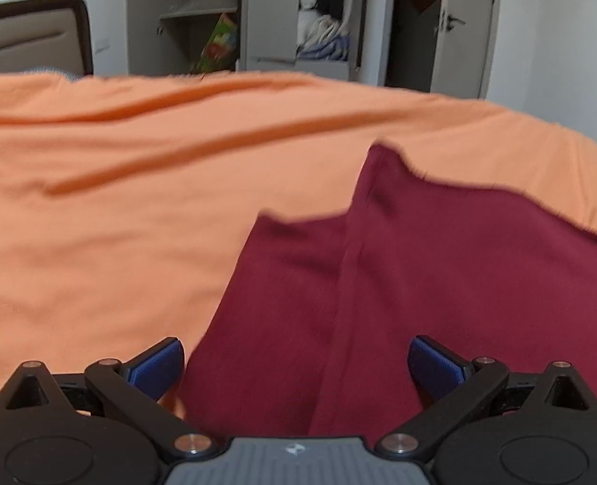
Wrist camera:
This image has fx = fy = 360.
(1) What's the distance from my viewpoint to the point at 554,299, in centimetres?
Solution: About 19.1 cm.
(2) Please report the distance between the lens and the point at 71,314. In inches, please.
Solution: About 6.4 in.
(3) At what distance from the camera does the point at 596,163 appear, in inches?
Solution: About 19.2 in.
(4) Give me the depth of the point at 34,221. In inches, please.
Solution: About 8.9 in.
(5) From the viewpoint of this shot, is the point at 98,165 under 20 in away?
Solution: Yes.
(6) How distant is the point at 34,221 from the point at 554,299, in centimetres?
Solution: About 38.2 cm.
